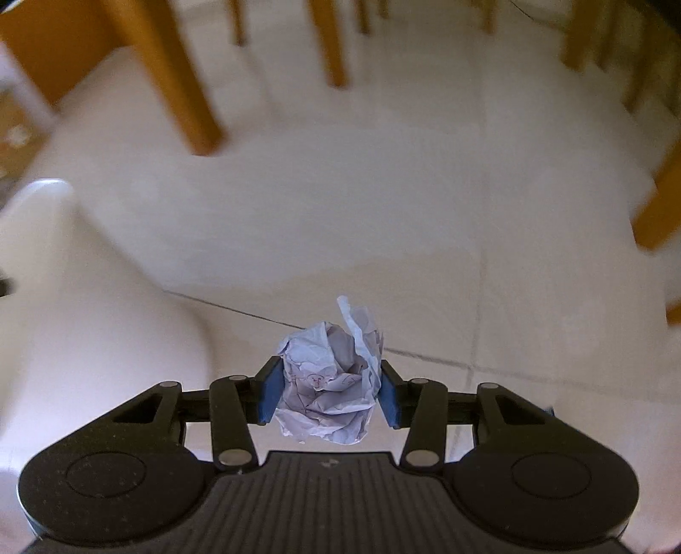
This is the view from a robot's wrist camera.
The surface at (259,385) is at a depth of 10.0 centimeters.
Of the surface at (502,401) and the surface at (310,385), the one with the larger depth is the surface at (310,385).
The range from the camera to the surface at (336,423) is 11.9 centimeters.
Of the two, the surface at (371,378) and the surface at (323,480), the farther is the surface at (371,378).
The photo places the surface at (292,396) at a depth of 12.0 centimeters.
